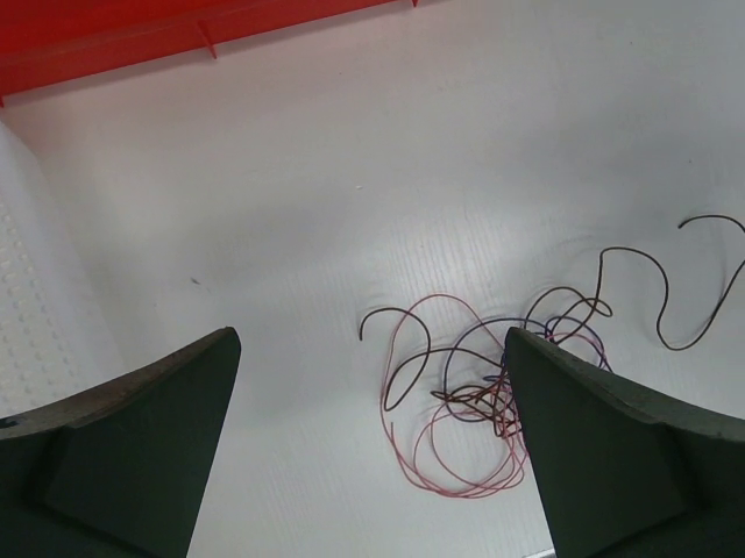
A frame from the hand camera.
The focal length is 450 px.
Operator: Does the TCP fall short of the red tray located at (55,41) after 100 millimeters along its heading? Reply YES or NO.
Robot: YES
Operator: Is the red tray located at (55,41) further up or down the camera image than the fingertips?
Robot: up
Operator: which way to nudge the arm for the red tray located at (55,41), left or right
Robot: left
